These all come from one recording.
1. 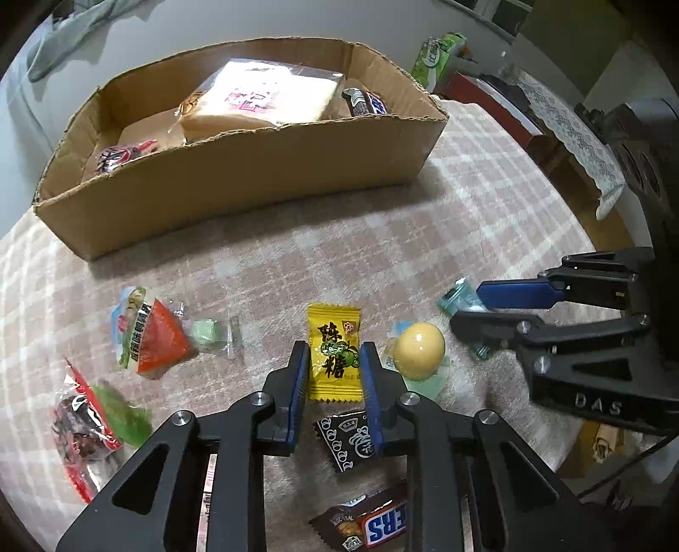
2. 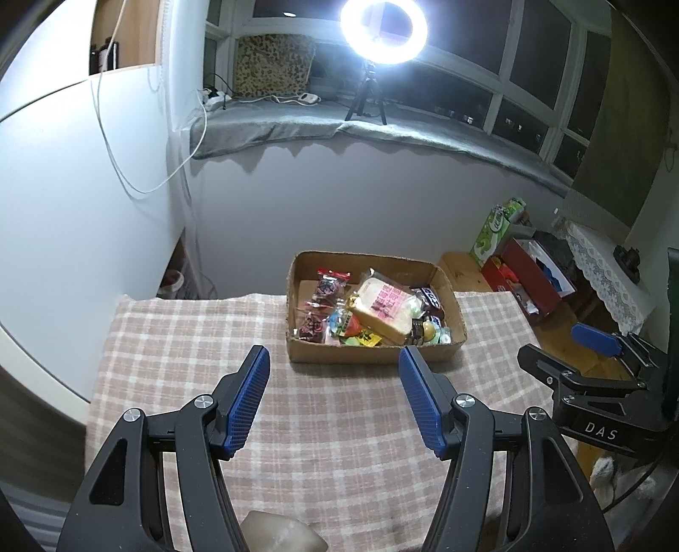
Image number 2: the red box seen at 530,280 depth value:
30 inches
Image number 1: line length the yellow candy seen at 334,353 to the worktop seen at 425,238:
4 inches
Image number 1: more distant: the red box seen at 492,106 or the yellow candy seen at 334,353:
the red box
